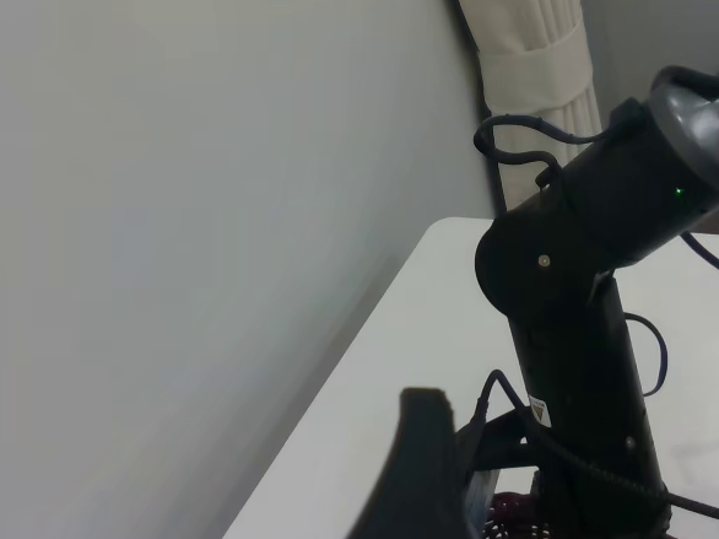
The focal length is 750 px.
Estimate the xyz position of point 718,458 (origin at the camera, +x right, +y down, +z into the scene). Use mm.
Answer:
(304, 161, 644)

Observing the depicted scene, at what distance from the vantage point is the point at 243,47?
870 mm

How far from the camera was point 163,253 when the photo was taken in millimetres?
808

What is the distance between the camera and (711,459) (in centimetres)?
64.6

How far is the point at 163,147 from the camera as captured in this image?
78.9cm

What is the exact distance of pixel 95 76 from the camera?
2.322 ft

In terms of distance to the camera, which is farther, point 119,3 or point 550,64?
point 550,64

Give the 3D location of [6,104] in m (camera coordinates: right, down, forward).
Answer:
(-0.297, -0.139, 0.639)

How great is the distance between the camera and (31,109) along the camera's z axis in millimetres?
658

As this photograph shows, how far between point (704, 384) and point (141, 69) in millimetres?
619

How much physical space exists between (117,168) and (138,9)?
0.511ft

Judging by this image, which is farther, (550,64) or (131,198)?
(550,64)

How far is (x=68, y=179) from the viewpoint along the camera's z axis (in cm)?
69.8

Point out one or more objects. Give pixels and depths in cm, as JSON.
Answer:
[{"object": "pale curtain", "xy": [531, 47], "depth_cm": 131.4}]

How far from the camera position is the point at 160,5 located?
29.95 inches

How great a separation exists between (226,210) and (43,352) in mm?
269

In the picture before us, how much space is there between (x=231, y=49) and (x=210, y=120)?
86 mm
